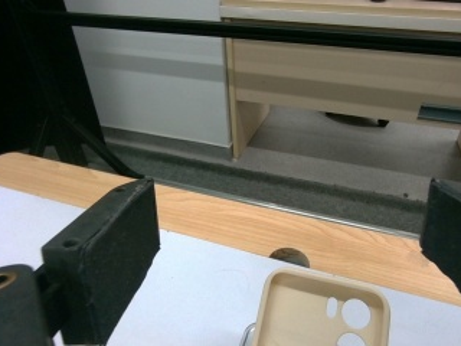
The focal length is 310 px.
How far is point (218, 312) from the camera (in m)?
0.296
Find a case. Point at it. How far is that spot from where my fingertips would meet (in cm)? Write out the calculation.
Where the fingertips would meet: at (286, 190), depth ≈ 11.2 cm
Case: at (320, 309), depth ≈ 20.6 cm
Forward = object depth - fingertip depth = 20.6 - 11.2 = 9.4 cm
Right of the fingertips ≈ 3.0 cm
Down from the fingertips ≈ 8.4 cm
Distance = √(forward² + right² + down²) = √(9.4² + 3.0² + 8.4²) = 13.0 cm
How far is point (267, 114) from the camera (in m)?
2.043
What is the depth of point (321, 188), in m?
1.462
